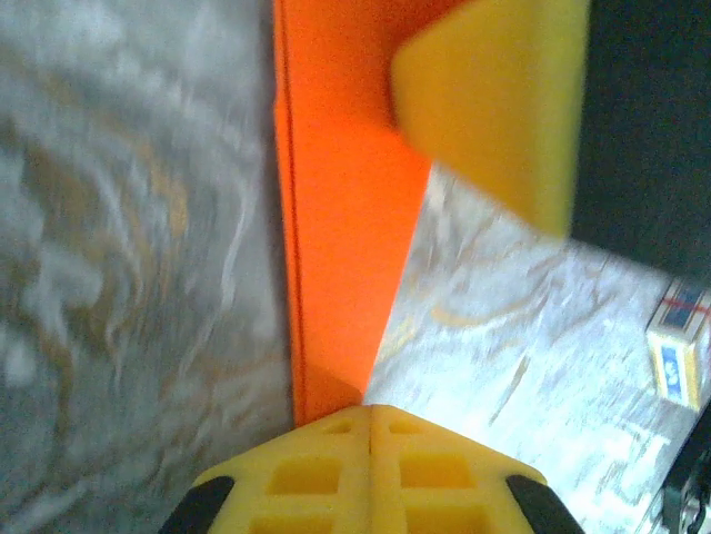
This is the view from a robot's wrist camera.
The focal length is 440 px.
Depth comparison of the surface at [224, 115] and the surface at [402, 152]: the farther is the surface at [402, 152].
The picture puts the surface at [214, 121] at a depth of 63 millimeters.
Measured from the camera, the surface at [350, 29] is 72 millimeters away.
